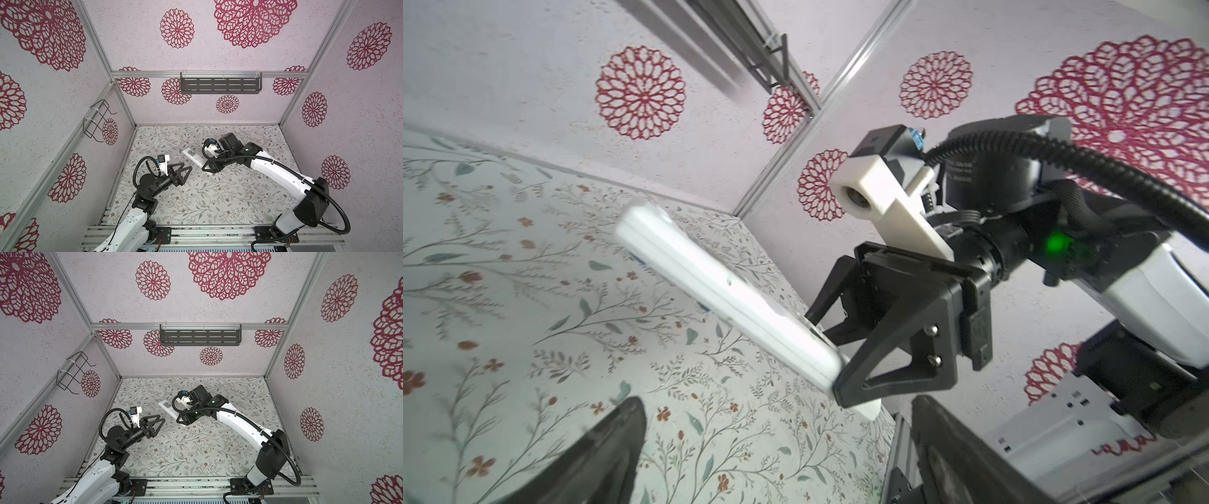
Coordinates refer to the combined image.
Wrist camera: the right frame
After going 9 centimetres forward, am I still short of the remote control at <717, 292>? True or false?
false
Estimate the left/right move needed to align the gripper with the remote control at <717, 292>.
My estimate is 1.0 inches left.
